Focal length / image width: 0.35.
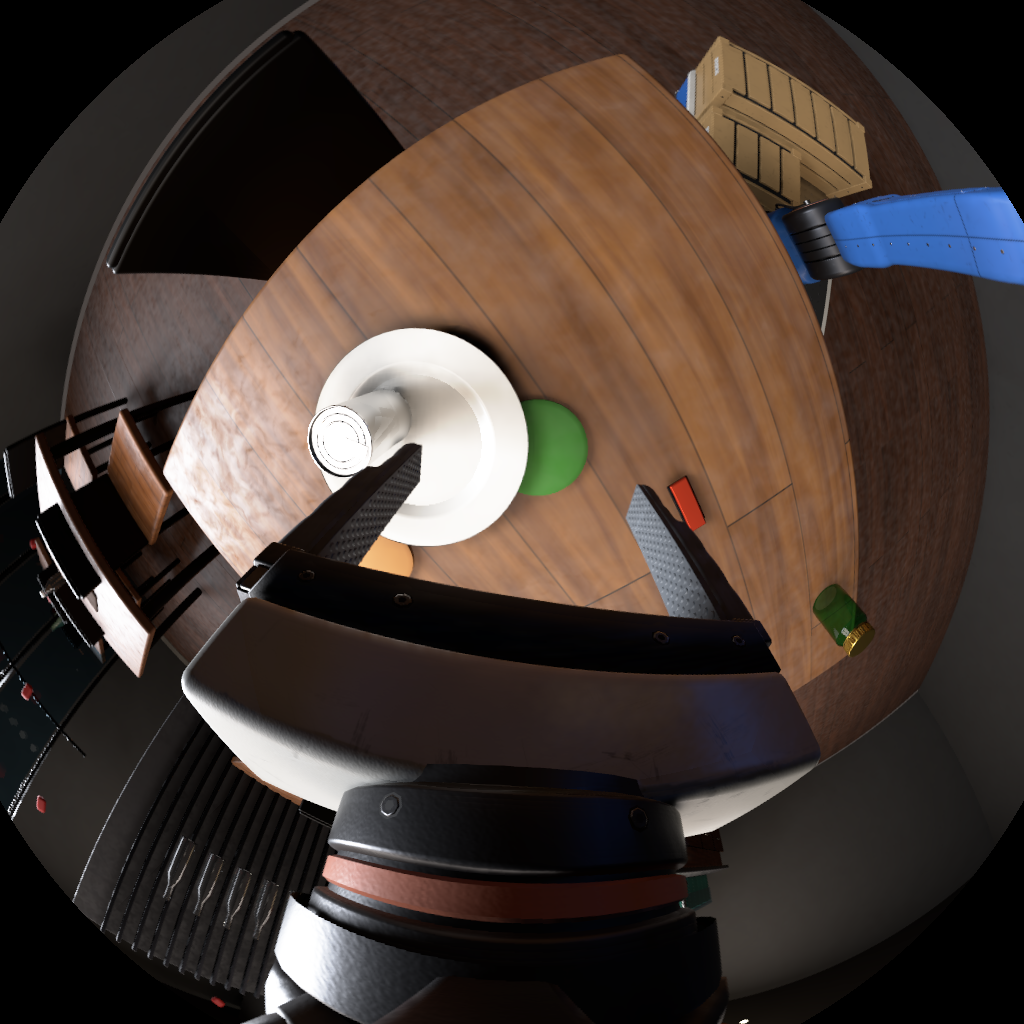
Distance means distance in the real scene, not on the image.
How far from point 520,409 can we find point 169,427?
1957mm

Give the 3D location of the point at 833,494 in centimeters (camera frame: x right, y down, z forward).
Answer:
(49.2, -2.7, 38.4)

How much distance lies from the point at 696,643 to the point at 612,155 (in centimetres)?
45.1

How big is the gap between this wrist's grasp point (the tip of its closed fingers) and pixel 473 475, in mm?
206

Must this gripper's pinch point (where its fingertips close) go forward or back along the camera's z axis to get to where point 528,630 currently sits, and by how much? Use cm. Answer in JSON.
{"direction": "back", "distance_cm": 13.7}

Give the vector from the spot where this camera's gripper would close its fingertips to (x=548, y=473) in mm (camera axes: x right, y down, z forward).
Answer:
(32, -25, 188)

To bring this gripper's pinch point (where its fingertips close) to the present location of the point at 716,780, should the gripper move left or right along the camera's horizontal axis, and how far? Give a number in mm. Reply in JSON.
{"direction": "right", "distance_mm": 25}

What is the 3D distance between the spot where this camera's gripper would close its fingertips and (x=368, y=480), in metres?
0.10

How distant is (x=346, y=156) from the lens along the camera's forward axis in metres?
0.33

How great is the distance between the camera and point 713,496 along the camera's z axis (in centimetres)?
40.2

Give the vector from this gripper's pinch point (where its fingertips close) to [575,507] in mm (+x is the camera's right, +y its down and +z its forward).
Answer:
(67, 12, 214)

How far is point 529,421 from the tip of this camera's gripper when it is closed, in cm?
18.2

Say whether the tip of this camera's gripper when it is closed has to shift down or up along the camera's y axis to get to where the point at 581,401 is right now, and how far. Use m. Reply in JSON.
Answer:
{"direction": "up", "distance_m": 0.101}

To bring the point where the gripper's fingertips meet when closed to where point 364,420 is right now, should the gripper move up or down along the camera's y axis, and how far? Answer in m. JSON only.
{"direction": "up", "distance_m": 0.059}

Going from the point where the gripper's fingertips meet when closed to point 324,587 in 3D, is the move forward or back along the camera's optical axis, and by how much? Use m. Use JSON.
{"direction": "back", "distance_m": 0.138}

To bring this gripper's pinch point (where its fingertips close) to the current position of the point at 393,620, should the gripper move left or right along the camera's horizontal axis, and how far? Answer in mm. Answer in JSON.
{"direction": "left", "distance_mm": 33}

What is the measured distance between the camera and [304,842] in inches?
51.83

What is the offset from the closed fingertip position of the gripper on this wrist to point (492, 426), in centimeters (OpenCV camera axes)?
(-3.0, -7.3, 16.1)

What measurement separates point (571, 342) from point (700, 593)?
0.998 feet

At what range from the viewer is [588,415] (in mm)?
371
